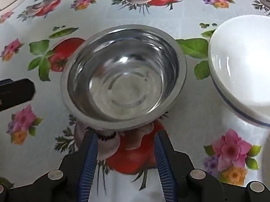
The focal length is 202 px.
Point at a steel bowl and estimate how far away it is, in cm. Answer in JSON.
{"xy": [124, 74], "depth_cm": 23.9}
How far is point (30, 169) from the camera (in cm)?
19.7
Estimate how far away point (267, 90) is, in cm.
15.1
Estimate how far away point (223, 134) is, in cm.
17.2
